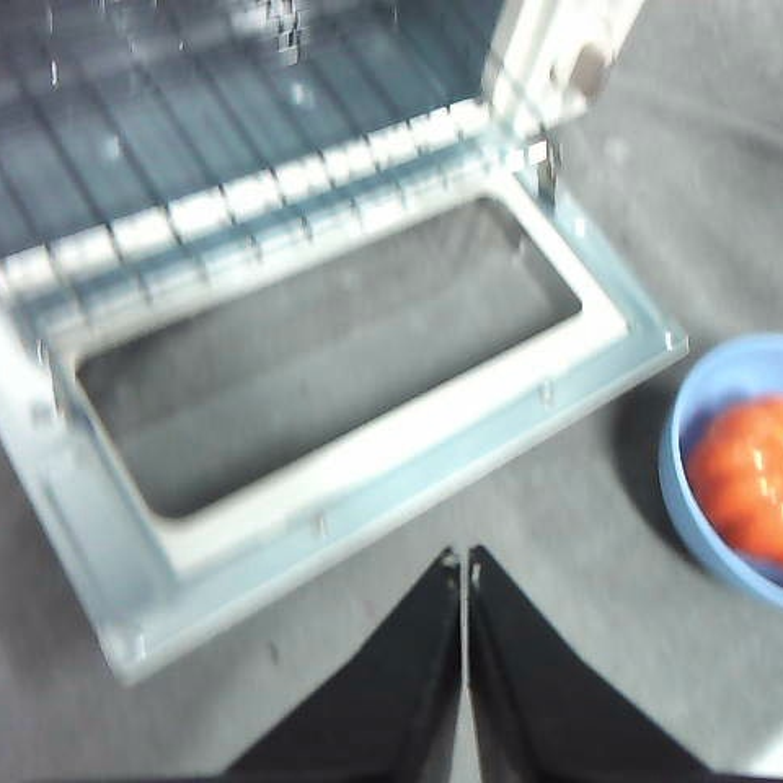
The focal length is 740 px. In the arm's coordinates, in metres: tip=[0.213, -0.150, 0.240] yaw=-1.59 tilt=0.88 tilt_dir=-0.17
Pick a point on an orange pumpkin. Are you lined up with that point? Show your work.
Orange pumpkin: pixel (777, 480)
Where the gripper would land, going straight down: (376, 717)
Gap right in the picture ≈ 0.171 m
Gap up in the picture ≈ 0.095 m
Picture right, in the arm's axes = (cos(yaw), sin(yaw)) = (cos(-1.59), sin(-1.59)) = (-0.019, -1.000)
Picture up, in the arm's axes = (-sin(yaw), cos(yaw)) = (1.000, -0.019)
Move = gap right × picture right + gap up × picture up = 0.171 × (-0.019, -1.000) + 0.095 × (1.000, -0.019) = (0.092, -0.173) m
New position = tip + move = (0.213, -0.150) + (0.092, -0.173) = (0.305, -0.323) m
Length of the move = √(0.092² + (-0.173)²) = 0.196 m
Lined up (within 0.02 m)? 0.196 ≥ 0.02, so no
